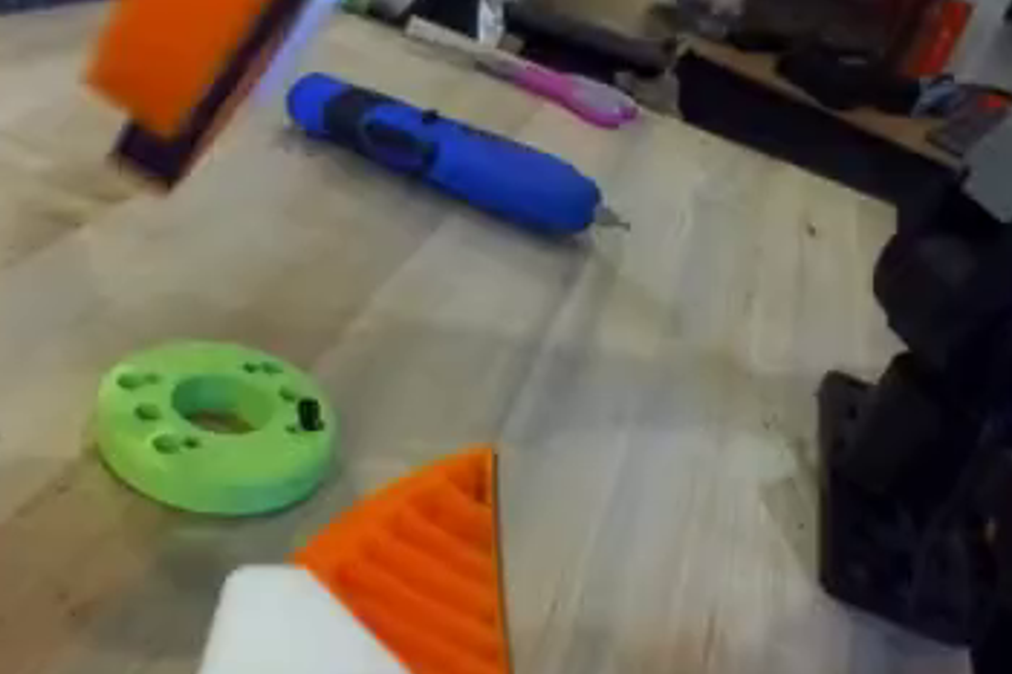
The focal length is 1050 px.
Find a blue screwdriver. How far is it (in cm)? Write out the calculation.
Location: (478, 166)
Opposite edges: (287, 96), (617, 220)
Span in the image = sqrt((617 - 287)**2 + (220 - 96)**2) = 353 px
Physical span ~ 22.8 cm
Depth = focal length * physical span / span in the image = 1050 * 22.8 / 353 = 67.8 cm
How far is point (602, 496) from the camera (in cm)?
46.2
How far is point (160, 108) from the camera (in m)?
0.23
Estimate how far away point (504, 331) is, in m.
0.55
